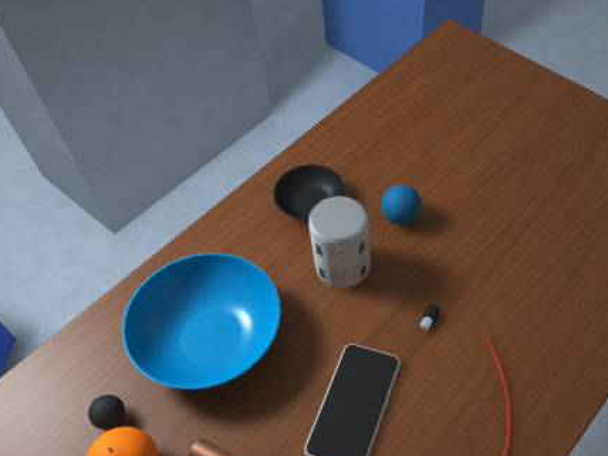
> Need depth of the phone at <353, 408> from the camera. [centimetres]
82.2 cm
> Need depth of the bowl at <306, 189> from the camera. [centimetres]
104.0 cm
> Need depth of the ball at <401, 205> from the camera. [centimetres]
94.7 cm
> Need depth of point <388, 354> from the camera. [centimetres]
86.0 cm
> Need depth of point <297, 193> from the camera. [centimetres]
103.7 cm
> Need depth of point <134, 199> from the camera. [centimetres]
222.2 cm
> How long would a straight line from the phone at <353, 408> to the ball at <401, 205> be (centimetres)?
28.6 cm
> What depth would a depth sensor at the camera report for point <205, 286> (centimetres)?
93.8 cm
